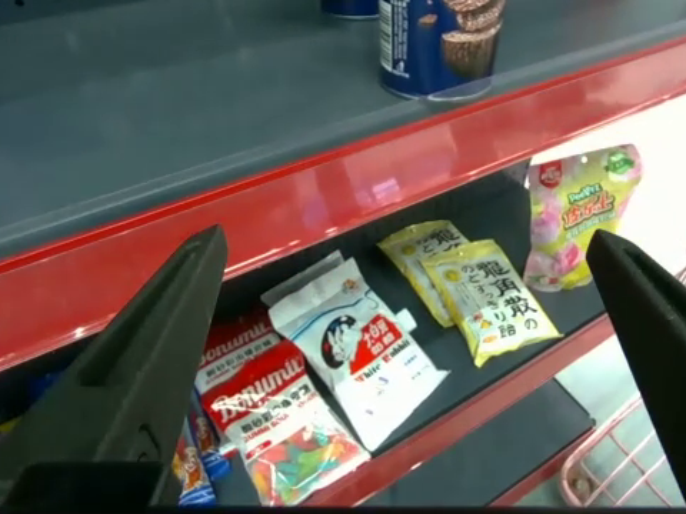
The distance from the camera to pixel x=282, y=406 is 53.0 centimeters.
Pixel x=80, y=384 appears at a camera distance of 8.4 centimeters.
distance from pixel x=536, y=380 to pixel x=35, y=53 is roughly 62.7 centimeters
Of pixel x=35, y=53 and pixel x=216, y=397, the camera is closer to pixel x=35, y=53.
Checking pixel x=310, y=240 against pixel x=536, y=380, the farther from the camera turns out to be pixel x=536, y=380.
